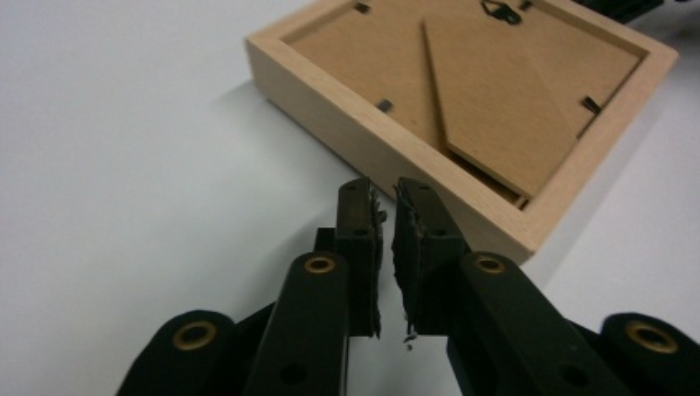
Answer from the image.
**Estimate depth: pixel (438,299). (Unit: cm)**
7.6 cm

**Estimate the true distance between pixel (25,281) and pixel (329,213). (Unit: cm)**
10.0 cm

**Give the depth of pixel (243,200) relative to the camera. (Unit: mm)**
133 mm

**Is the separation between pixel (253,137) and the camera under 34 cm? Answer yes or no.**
yes

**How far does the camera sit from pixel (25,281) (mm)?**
114 mm

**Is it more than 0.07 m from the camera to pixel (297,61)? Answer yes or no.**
yes

